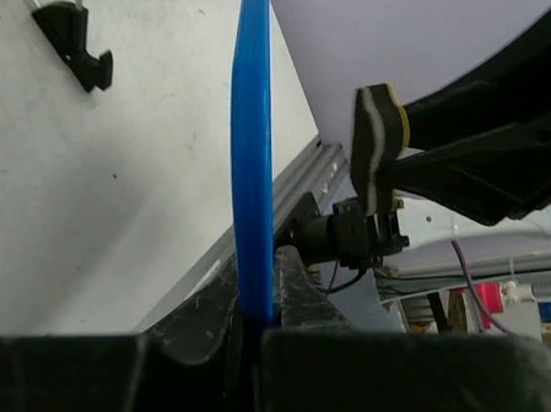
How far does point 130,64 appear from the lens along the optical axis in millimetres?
450

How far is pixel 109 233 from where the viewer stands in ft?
1.28

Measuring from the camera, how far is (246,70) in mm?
78

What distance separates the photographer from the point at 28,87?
1.146ft

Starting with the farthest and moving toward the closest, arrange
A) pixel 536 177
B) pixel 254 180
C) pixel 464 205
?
pixel 464 205 → pixel 536 177 → pixel 254 180

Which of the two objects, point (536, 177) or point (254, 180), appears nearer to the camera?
point (254, 180)

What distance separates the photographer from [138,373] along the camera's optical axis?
0.132 feet

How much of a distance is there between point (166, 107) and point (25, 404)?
18.56 inches

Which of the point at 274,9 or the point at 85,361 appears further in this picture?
the point at 274,9

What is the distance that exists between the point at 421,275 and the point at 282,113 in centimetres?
42.6

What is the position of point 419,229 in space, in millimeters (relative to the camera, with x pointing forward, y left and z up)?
(562, -169, -28)

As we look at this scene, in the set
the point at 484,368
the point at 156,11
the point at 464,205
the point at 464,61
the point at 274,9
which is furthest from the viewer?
the point at 274,9

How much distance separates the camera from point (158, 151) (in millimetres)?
460

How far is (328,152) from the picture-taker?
0.85m

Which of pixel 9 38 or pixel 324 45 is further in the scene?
pixel 324 45

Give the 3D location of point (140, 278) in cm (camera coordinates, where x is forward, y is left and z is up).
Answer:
(41.1, 11.4, -6.2)

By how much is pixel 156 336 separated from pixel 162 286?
0.36 metres

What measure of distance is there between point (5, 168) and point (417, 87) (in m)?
0.64

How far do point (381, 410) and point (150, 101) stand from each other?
463mm

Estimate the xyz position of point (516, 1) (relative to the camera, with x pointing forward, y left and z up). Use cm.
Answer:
(68.1, -34.9, 29.6)

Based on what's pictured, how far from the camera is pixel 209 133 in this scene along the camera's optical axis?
1.766 ft

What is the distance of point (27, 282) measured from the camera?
1.060 feet

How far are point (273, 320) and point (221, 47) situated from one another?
0.56 metres
